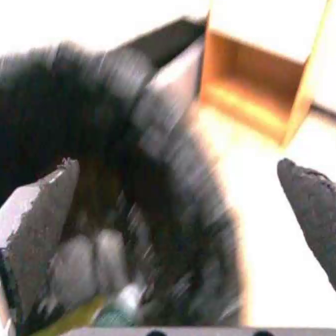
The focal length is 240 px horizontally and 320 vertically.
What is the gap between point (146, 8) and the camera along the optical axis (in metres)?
0.729

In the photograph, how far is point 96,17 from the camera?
62.0 centimetres

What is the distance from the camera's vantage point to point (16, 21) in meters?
0.486

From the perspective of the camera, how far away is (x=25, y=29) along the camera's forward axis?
0.501 meters

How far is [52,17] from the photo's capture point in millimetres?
540

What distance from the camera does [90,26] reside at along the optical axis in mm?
610

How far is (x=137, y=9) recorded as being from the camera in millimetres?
709

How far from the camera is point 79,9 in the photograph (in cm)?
58.3
